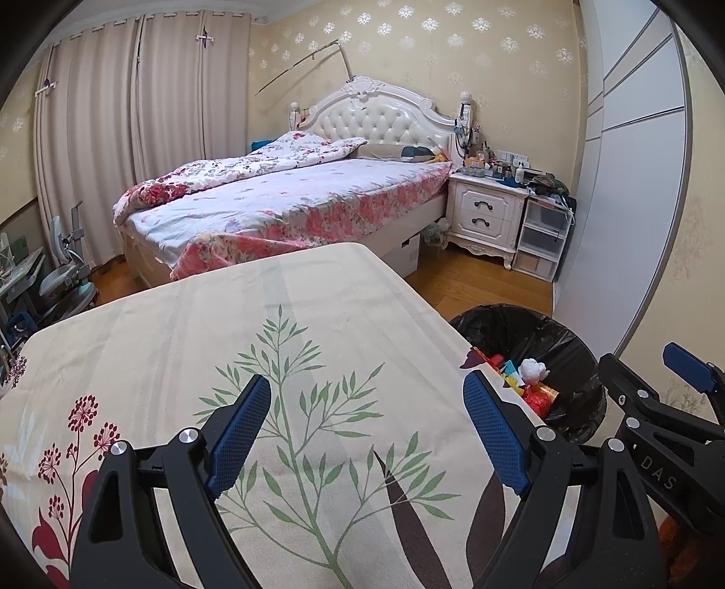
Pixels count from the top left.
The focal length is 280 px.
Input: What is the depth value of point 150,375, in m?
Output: It's 0.22 m away.
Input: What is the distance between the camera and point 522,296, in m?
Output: Its depth is about 1.47 m.
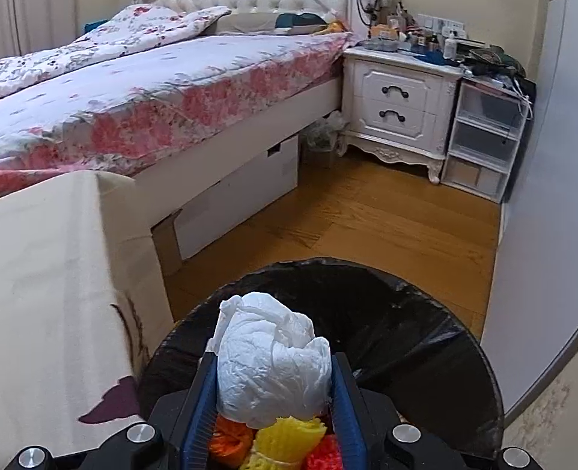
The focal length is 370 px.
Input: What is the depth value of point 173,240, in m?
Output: It's 1.10 m away.
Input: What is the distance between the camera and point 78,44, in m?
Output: Its depth is about 1.76 m.
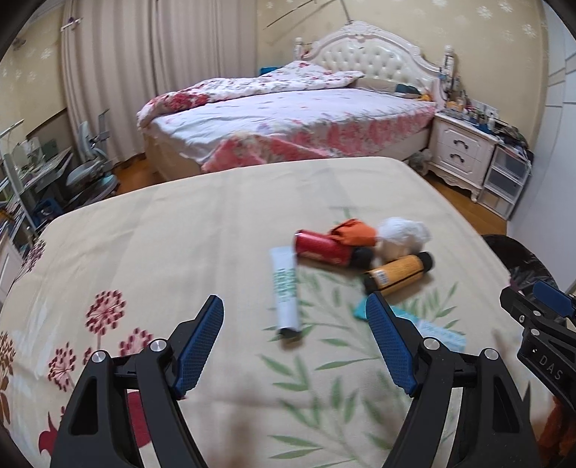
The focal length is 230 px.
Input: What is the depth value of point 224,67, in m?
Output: It's 2.28 m away.
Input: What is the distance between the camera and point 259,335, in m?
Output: Its depth is about 0.16 m.
